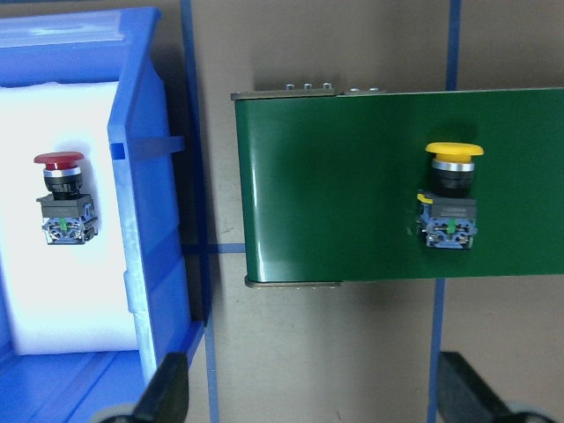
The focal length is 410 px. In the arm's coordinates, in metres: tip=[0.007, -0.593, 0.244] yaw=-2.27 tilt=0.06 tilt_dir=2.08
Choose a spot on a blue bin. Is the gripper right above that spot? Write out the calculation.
Blue bin: pixel (94, 46)
Spot straight below the gripper: (305, 246)
Gap right in the image ≈ -0.158 m
Gap up in the image ≈ 0.162 m
Image right, in the arm's axes = (cos(yaw), sin(yaw)) = (cos(-2.27), sin(-2.27)) = (-0.644, -0.765)
Image up, in the arm's axes = (-sin(yaw), cos(yaw)) = (0.765, -0.644)
Move = gap right × image right + gap up × image up = -0.158 × (-0.644, -0.765) + 0.162 × (0.765, -0.644) = (0.226, 0.017) m
Target = tip + move = (0.007, -0.593) + (0.226, 0.017) = (0.233, -0.576) m
Distance to move = √(0.226² + 0.017²) = 0.227 m
Lined up (within 0.02 m)? 0.227 ≥ 0.02, so no
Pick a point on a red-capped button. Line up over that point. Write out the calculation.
Red-capped button: pixel (59, 160)
Spot straight below the gripper: (305, 246)
Gap right in the image ≈ -0.200 m
Gap up in the image ≈ 0.075 m
Image right, in the arm's axes = (cos(yaw), sin(yaw)) = (cos(-2.27), sin(-2.27)) = (-0.644, -0.765)
Image up, in the arm's axes = (-sin(yaw), cos(yaw)) = (0.765, -0.644)
Move = gap right × image right + gap up × image up = -0.200 × (-0.644, -0.765) + 0.075 × (0.765, -0.644) = (0.186, 0.105) m
Target = tip + move = (0.007, -0.593) + (0.186, 0.105) = (0.193, -0.488) m
Distance to move = √(0.186² + 0.105²) = 0.214 m
Lined up already (within 0.02 m)? 0.214 ≥ 0.02, so no
